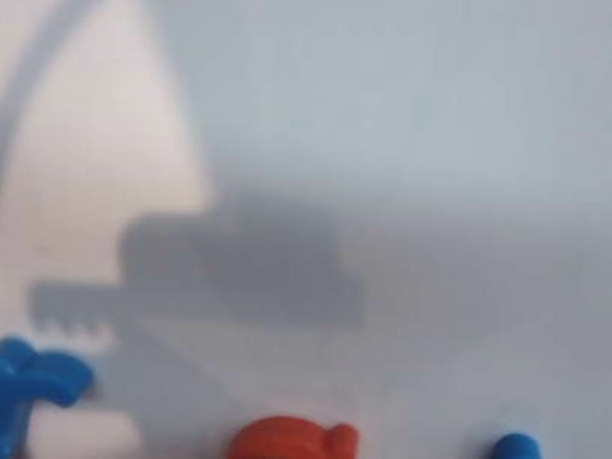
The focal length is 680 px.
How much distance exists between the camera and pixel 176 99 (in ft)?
0.311

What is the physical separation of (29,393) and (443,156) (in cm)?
7.3

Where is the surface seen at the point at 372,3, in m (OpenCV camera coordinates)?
(0.008, -0.029, 0.086)

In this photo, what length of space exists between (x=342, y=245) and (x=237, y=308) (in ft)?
0.064

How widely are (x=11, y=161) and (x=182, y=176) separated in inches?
0.98

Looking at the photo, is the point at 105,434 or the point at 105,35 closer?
the point at 105,35

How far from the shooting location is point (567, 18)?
0.084m

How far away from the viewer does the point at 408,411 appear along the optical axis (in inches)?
4.25

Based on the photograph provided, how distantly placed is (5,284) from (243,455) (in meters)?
0.046

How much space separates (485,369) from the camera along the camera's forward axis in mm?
103

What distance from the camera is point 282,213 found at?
0.099 metres

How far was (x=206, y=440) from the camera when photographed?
116 mm

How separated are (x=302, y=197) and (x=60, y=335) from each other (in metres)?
0.046

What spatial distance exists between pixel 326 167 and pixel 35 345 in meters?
0.057

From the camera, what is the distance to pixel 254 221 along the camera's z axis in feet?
0.327

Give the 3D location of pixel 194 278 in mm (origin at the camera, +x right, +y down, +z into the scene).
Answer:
(-17, 7, 105)

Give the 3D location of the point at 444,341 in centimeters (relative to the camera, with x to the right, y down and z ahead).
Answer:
(2.1, 1.7, 10.3)

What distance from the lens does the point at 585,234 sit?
93 mm

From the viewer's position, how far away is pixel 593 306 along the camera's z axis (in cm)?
9.7

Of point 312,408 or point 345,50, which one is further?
point 312,408

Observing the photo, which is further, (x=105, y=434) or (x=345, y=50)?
(x=105, y=434)
